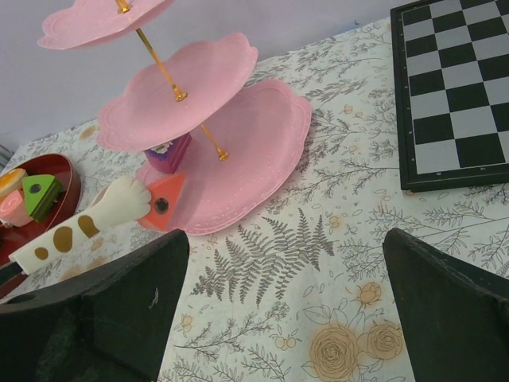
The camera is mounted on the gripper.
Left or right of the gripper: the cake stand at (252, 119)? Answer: left
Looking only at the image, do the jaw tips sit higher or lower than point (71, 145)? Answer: lower
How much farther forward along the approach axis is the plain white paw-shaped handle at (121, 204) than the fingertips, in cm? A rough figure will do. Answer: 12 centimeters
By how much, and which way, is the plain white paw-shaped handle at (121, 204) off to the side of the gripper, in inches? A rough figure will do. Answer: left by 6 inches
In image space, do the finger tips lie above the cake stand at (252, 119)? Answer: no
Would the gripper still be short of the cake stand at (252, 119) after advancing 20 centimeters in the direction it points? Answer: yes
